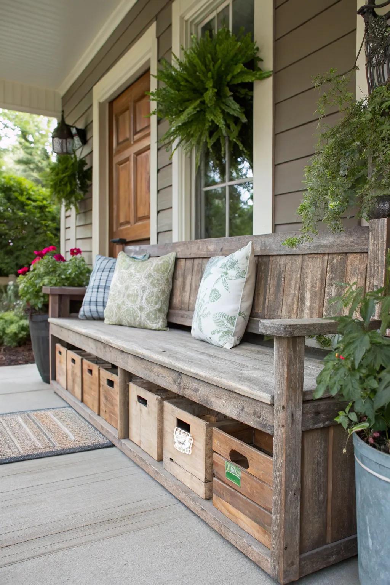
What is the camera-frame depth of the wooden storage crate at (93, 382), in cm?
244.1
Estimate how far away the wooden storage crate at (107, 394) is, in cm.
220.3
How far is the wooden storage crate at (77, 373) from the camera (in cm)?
271.3
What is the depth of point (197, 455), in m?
1.56
